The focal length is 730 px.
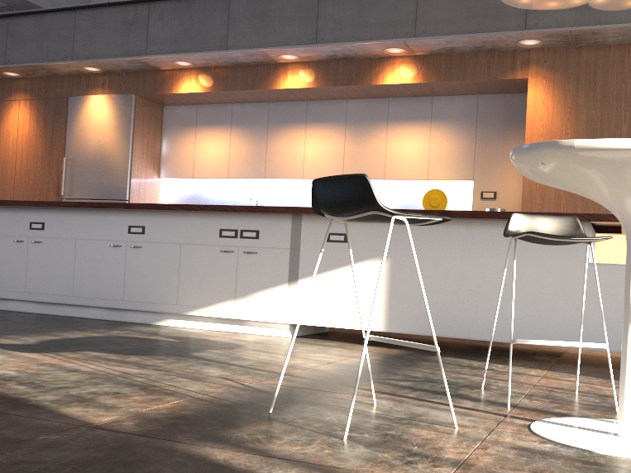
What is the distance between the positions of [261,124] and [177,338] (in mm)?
4214

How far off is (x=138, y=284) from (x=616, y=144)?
4491mm

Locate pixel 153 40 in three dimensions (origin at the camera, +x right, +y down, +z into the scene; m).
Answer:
(-1.75, -2.11, 8.01)

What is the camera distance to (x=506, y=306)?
478 centimetres

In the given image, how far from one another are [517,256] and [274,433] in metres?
2.97

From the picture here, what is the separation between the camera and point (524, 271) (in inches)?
187

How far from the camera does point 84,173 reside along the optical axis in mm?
8803

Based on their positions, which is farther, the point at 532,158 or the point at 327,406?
the point at 327,406

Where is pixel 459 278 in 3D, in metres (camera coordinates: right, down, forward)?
(0.97, 0.28, 4.92)

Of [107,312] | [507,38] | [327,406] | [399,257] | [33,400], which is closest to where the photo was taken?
[33,400]

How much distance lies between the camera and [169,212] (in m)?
5.86

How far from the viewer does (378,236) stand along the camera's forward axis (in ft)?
16.9

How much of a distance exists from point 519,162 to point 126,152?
271 inches

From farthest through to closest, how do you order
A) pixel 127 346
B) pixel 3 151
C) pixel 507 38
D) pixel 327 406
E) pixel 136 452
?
pixel 3 151
pixel 507 38
pixel 127 346
pixel 327 406
pixel 136 452

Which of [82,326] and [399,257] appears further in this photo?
[82,326]

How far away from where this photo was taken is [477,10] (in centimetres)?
664

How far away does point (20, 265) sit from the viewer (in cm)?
643

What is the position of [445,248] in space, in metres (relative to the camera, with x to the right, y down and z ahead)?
(0.88, 0.08, 4.97)

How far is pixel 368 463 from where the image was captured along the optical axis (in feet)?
6.36

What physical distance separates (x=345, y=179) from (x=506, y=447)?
3.23ft

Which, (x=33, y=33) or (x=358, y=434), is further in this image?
(x=33, y=33)

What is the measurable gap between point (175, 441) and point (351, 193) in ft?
3.09

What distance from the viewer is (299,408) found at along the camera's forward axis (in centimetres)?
267
